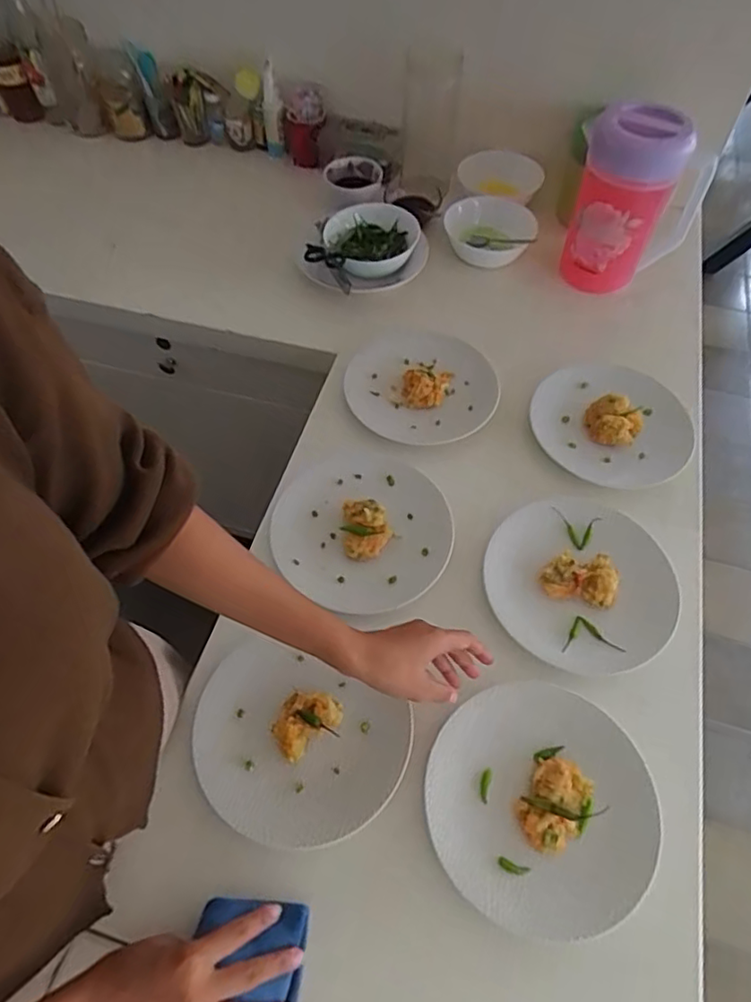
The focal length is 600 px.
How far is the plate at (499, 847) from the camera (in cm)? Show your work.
Edge pixels: (542, 681), (542, 941)
True size ≈ 23.3 cm
Apparent size = 941 − 681 = 260 px
Distance from the camera = focal length × true size / apparent size = 600 × 23.3 / 260 = 53.8 cm
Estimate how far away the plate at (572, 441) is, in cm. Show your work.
Edge pixels: (530, 427), (694, 427)
True size ≈ 21.4 cm
Apparent size = 694 − 530 = 164 px
Distance from the camera = focal length × true size / apparent size = 600 × 21.4 / 164 = 78.3 cm
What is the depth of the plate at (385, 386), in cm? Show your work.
Edge pixels: (342, 389), (500, 389)
True size ≈ 21.5 cm
Apparent size = 500 − 342 = 158 px
Distance from the camera = focal length × true size / apparent size = 600 × 21.5 / 158 = 81.6 cm
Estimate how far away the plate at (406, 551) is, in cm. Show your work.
Edge pixels: (269, 533), (455, 533)
True size ≈ 21.6 cm
Apparent size = 455 − 269 = 186 px
Distance from the camera = focal length × true size / apparent size = 600 × 21.6 / 186 = 69.7 cm
